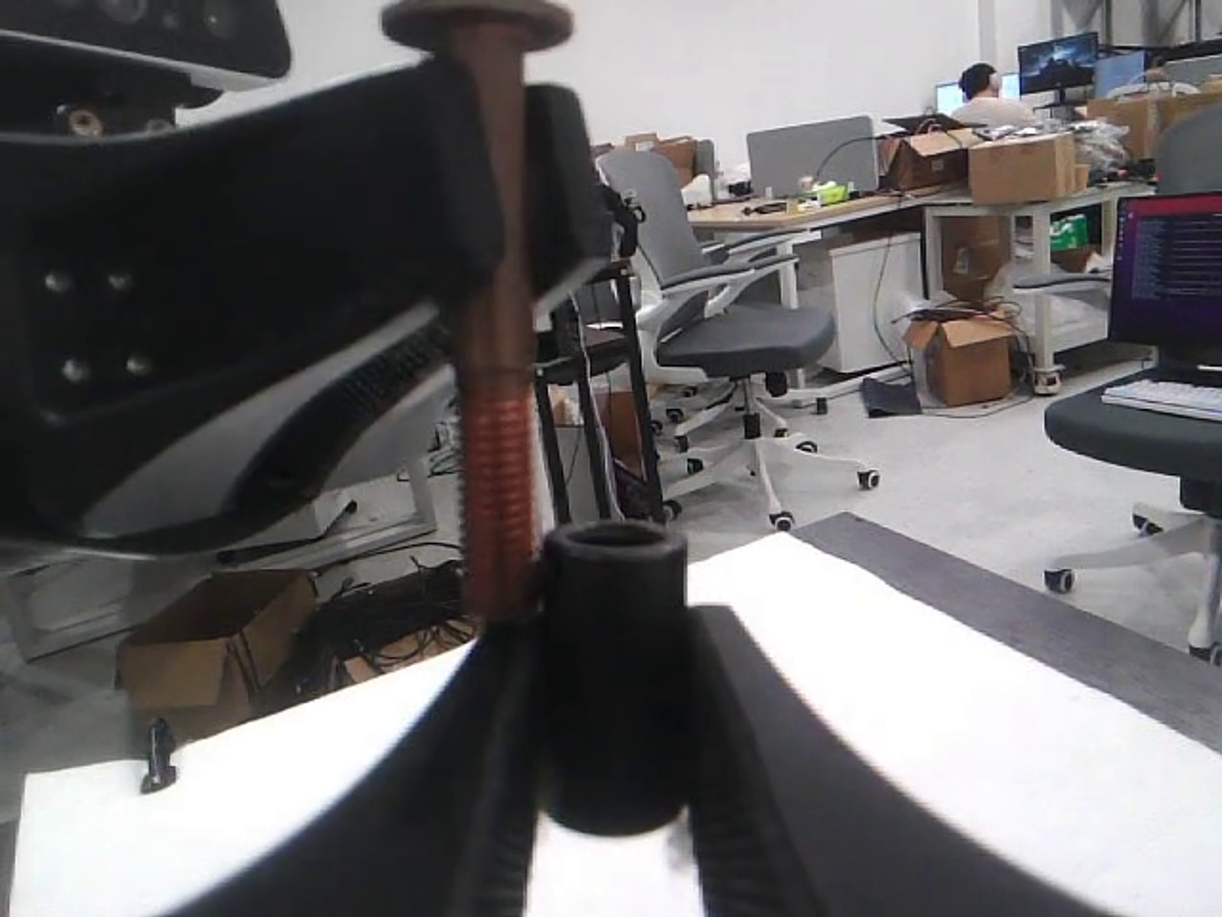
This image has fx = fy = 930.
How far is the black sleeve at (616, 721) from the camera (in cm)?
10.3
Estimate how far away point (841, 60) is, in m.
4.796
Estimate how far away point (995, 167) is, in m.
3.075
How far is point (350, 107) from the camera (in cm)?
10.4
